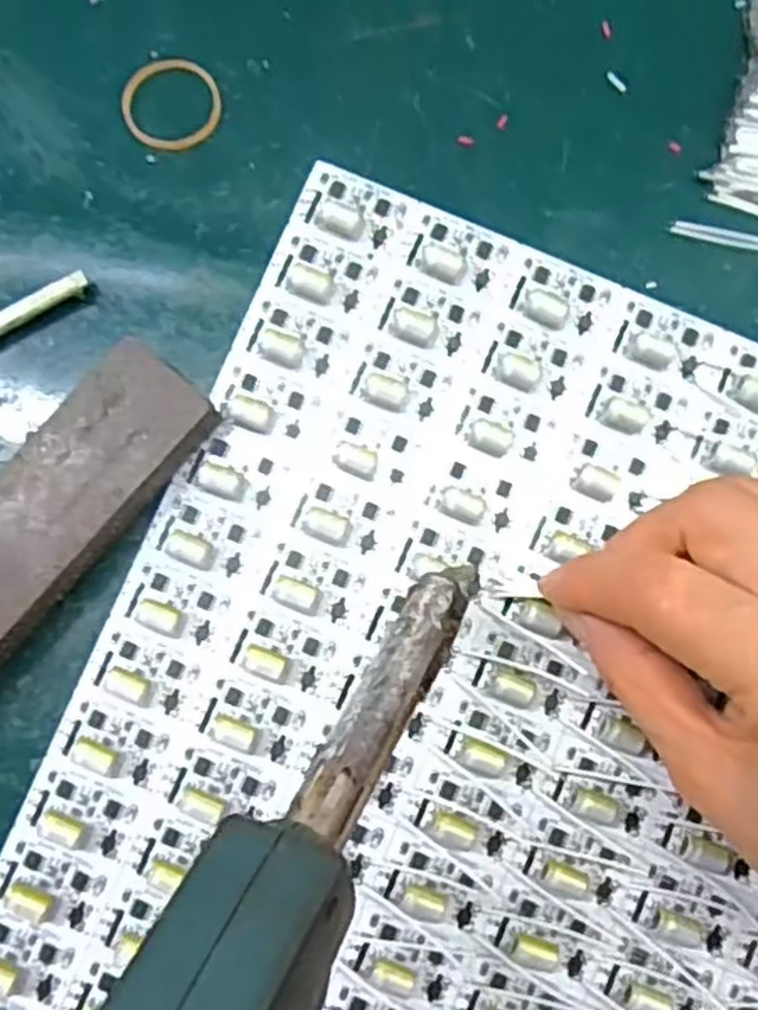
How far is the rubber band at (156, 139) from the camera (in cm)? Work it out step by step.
Edge pixels: (120, 105), (224, 105)
True size ~ 3.3 cm
Apparent size = 224 - 120 = 104 px
Focal length ~ 850 px
Distance = focal length * true size / apparent size = 850 * 3.3 / 104 = 27.0 cm
